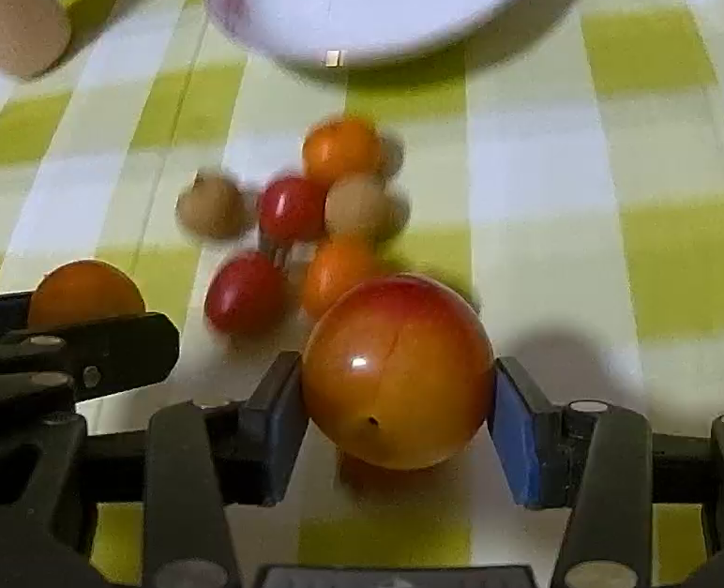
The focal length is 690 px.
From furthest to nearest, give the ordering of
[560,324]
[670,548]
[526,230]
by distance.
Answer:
[526,230] → [560,324] → [670,548]

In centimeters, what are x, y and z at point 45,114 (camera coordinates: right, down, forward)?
(-18.8, -10.1, 37.3)

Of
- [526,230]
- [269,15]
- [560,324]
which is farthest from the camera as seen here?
[269,15]

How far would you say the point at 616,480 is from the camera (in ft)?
0.255

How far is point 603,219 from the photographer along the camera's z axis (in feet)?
0.834

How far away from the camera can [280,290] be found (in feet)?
0.858

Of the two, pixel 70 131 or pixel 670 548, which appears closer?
pixel 670 548

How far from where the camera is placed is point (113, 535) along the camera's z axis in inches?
9.07

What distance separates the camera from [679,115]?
0.266 metres

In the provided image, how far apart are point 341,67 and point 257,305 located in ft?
0.463

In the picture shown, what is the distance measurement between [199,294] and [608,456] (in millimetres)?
223

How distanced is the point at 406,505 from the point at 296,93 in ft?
0.671

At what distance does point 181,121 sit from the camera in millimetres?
340

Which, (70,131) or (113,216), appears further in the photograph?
(70,131)

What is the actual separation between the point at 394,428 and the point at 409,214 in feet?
0.524

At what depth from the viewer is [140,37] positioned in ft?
1.270

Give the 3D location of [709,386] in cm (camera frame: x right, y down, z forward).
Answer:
(11.5, 3.4, 21.2)

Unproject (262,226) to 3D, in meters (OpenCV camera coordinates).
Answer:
(-0.040, -0.027, 0.277)

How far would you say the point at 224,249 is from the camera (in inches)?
11.53

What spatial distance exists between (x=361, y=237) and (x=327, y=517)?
0.344 ft

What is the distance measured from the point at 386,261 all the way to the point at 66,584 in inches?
8.71

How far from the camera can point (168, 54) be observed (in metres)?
0.373
